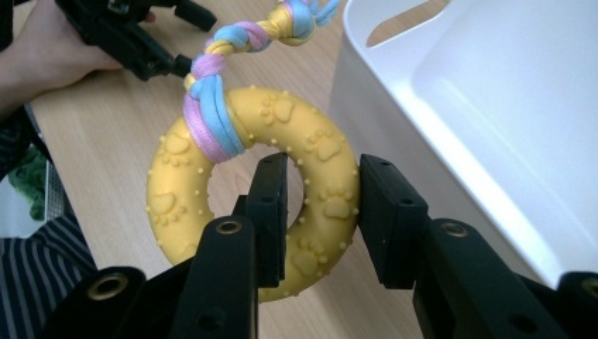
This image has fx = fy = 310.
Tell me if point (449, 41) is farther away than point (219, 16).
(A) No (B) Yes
(A)
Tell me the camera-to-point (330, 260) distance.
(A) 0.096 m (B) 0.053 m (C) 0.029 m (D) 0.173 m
(A)
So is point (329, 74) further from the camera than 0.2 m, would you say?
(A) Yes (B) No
(A)
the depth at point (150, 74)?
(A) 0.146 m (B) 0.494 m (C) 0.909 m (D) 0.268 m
(D)
